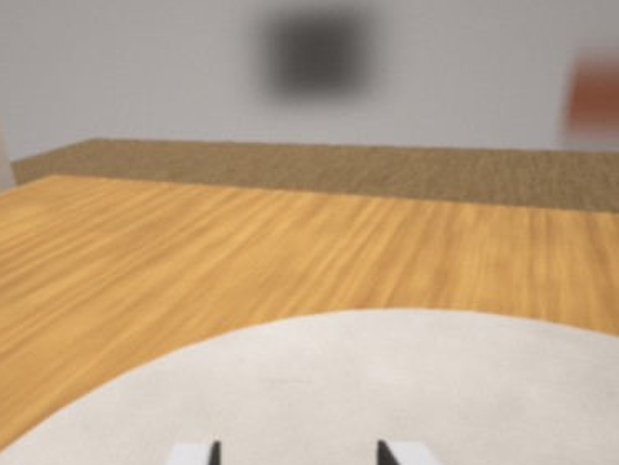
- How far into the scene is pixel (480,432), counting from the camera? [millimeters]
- Approximately 155mm
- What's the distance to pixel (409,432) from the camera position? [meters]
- Approximately 0.16m
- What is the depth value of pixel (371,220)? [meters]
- Approximately 0.34m
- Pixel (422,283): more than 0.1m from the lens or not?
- Yep
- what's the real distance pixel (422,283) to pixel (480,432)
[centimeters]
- Approximately 11cm
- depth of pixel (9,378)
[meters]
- Approximately 0.19m
